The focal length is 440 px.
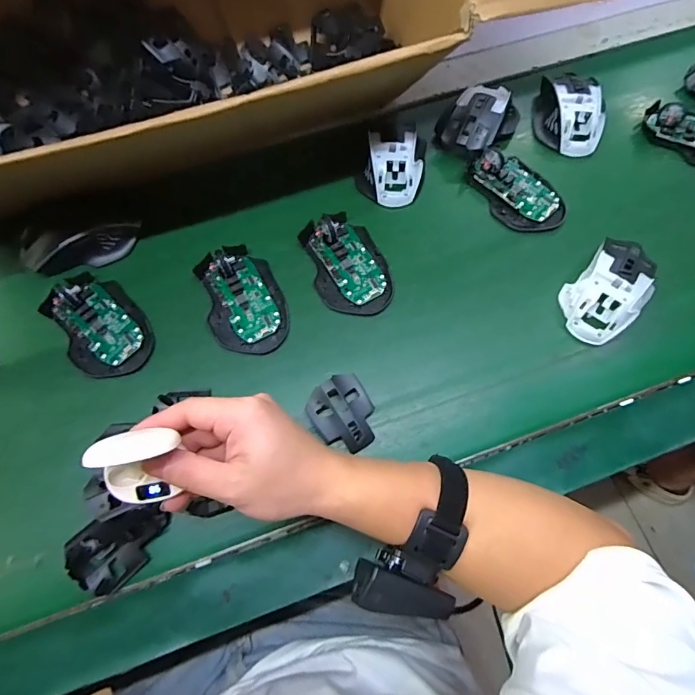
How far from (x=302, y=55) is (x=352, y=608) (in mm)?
614

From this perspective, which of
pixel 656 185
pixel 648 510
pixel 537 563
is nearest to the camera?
pixel 537 563

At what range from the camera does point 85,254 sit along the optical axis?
0.440 m

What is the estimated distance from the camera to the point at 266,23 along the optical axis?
1.587 feet

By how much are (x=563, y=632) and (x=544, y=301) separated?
0.936 feet

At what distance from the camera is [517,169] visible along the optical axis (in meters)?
0.478

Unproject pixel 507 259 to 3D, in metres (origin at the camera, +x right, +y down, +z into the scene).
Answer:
(0.163, -0.090, 0.453)

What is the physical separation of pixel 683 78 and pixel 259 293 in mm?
569

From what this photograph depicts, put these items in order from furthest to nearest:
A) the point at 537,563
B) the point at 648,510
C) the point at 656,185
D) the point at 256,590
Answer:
1. the point at 648,510
2. the point at 656,185
3. the point at 256,590
4. the point at 537,563

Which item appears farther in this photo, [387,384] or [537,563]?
[387,384]

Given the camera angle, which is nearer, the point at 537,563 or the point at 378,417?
the point at 537,563

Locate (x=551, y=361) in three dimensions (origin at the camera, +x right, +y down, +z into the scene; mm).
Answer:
(191, 13, 415)

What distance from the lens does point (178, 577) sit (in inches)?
14.07

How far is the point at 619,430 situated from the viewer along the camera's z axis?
0.391 meters

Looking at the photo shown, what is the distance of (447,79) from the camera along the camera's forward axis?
1.744ft

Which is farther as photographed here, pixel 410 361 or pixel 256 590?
pixel 410 361

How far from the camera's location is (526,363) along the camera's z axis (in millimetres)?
415

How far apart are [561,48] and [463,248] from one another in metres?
0.325

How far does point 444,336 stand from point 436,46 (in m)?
0.242

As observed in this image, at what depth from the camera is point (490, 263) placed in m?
0.453

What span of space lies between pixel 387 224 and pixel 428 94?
0.187 meters

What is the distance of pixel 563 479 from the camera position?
1.244 ft

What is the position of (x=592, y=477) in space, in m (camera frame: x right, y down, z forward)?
(0.208, 0.111, 0.376)
